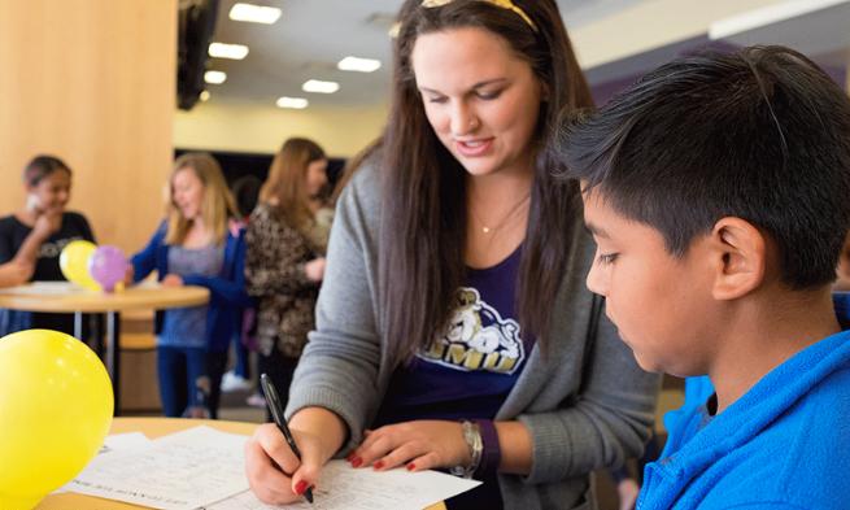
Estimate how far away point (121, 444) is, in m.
1.078
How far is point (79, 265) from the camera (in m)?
3.045
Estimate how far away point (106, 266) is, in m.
2.979
